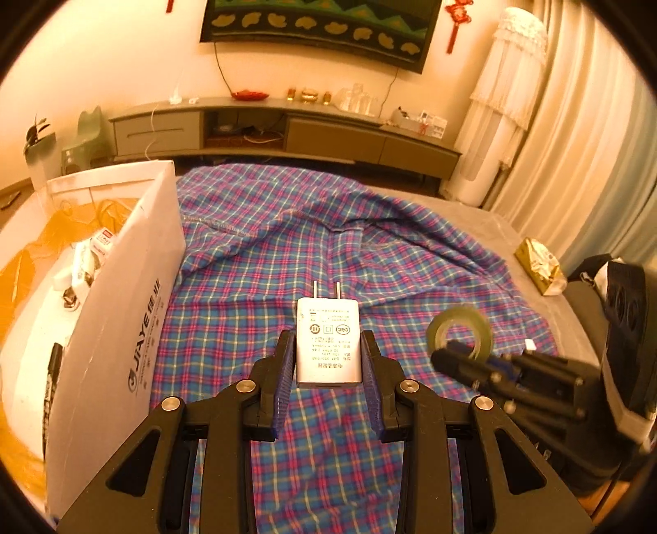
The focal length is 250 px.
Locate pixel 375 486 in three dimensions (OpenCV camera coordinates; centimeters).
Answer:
(4.1, 17.6, 15.0)

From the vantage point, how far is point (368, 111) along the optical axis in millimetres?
1389

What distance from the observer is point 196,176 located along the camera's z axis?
401 mm

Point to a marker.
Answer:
(51, 382)

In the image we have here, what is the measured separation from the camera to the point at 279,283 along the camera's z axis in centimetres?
27.7

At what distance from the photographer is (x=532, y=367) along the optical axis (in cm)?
11.8

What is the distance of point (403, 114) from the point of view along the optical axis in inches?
57.63

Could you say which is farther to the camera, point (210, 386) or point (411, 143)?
point (411, 143)

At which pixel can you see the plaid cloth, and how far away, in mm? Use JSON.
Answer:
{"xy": [312, 230], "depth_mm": 353}

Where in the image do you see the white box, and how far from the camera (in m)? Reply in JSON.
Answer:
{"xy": [123, 312], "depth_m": 0.131}

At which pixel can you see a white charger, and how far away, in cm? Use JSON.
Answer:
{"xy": [329, 341], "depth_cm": 11.2}

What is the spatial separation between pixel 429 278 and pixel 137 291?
0.344 m

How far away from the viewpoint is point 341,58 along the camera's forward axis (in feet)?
3.945

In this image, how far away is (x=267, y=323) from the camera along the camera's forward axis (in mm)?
245

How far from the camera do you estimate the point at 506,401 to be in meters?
0.093

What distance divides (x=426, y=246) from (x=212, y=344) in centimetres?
32.8

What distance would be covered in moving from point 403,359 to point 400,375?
6.76 inches

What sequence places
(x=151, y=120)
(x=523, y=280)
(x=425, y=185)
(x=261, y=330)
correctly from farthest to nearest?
(x=425, y=185)
(x=151, y=120)
(x=523, y=280)
(x=261, y=330)

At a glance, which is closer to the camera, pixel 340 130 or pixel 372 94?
pixel 340 130

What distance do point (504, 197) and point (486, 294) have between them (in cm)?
179.5

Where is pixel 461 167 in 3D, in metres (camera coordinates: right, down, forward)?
(0.995, -0.767, 1.539)
